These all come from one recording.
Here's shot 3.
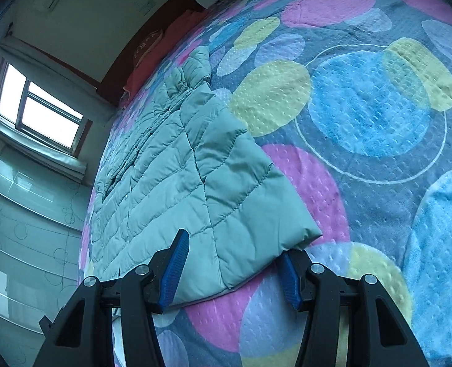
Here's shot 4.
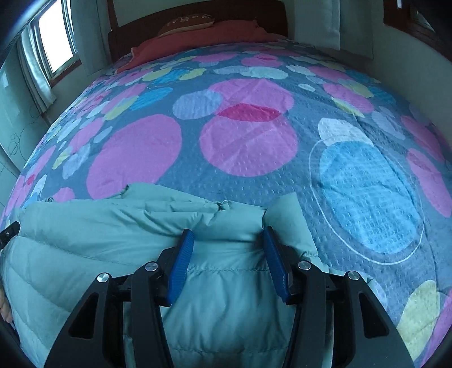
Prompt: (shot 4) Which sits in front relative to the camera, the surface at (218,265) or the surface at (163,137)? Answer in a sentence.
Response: That's the surface at (218,265).

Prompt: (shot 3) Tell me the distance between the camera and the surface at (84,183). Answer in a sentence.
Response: Its depth is about 221.6 cm.

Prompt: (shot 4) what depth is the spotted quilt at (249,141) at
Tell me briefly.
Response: Looks like 18.9 cm.

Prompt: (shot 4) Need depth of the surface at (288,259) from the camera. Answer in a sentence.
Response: It's 7.9 cm away.

